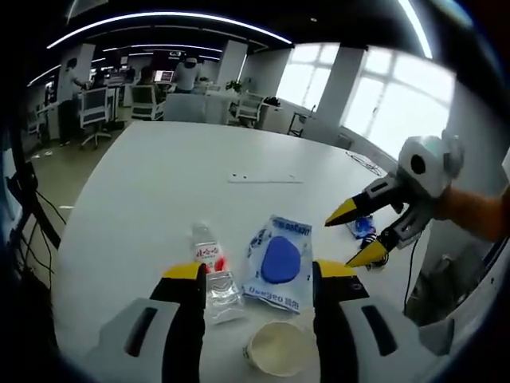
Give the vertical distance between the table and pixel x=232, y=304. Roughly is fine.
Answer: 38 millimetres
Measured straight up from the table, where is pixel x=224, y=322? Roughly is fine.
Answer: 0 millimetres
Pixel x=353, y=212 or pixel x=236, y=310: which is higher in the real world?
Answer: Pixel x=353, y=212
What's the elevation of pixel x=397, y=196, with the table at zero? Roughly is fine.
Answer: 219 millimetres
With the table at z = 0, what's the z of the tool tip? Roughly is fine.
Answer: 158 millimetres
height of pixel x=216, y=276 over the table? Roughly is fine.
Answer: 52 millimetres
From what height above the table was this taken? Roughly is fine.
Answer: 266 millimetres
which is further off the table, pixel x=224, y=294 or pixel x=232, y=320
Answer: Pixel x=224, y=294
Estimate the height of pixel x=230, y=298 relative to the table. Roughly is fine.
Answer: 41 millimetres
